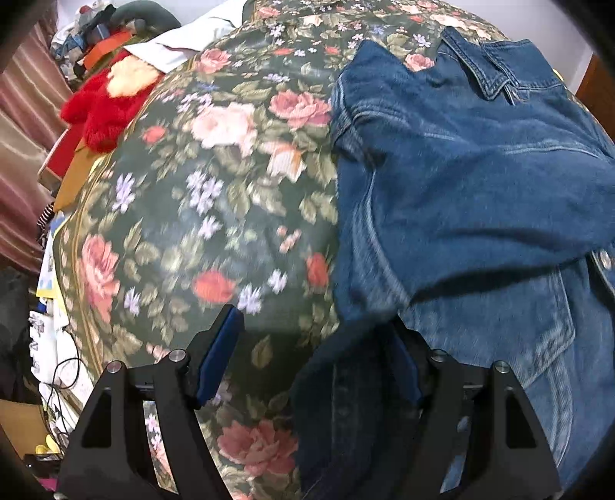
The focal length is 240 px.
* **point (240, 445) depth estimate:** 4.4 in
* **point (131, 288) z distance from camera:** 4.4 in
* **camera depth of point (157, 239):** 4.7 in
